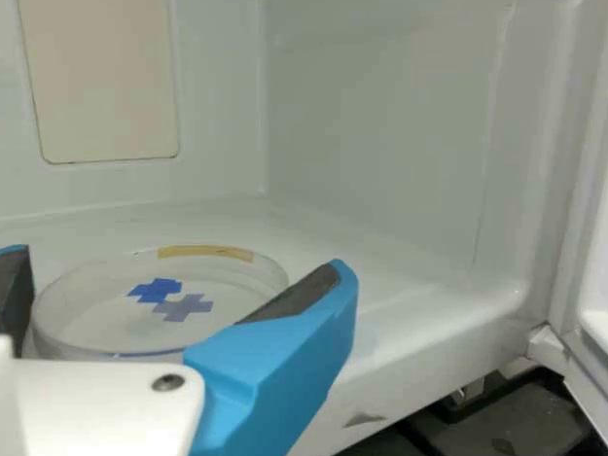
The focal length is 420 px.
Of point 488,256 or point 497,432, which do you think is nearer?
point 497,432

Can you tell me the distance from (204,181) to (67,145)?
109 millimetres

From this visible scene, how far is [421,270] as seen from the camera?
0.24m

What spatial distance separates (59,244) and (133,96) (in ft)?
0.43

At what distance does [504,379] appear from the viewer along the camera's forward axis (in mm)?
219

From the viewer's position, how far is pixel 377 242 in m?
0.28

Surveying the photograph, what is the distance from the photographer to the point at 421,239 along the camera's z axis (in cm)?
25.4

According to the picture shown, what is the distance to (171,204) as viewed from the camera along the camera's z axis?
37.3 cm

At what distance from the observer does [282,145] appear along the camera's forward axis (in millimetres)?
377

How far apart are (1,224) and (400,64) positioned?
0.29 m

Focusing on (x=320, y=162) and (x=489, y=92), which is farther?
(x=320, y=162)

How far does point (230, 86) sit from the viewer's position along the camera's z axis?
0.37 metres

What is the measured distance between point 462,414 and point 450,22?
193 mm

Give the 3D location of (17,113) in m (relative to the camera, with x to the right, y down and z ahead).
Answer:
(-0.201, -0.081, 0.301)

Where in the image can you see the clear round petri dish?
(98, 312)

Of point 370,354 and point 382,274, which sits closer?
point 370,354

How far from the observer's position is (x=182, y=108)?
358mm

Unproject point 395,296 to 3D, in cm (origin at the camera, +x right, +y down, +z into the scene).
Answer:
(4.5, 3.4, 21.1)
